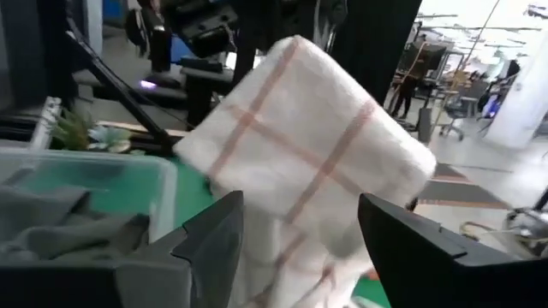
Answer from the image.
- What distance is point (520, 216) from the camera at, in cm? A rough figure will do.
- It's 264 centimeters away.
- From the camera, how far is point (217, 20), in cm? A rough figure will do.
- Roughly 21 centimeters.
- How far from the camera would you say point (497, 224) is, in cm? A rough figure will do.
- Roughly 253 centimeters from the viewpoint.
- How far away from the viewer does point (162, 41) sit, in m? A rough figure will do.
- It's roughly 1.20 meters from the lens.
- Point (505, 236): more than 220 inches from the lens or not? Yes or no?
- No.
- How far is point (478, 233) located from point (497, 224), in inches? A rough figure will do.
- I get 15 inches.
